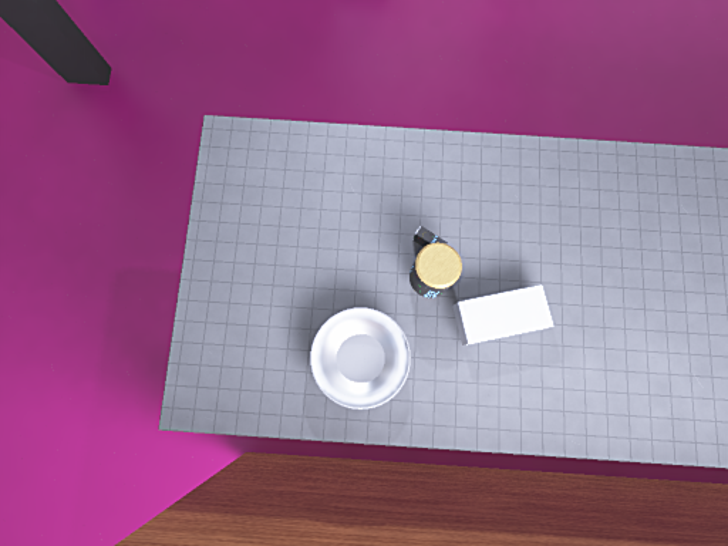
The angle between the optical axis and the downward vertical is 12 deg.
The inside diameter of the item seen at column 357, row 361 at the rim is 158 mm.
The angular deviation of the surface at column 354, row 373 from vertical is 89 deg.
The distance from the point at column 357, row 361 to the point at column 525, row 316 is 294 mm.
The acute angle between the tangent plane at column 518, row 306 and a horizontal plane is 0 deg.
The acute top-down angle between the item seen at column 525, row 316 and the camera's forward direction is 76 deg.
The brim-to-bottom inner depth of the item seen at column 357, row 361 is 50 mm.
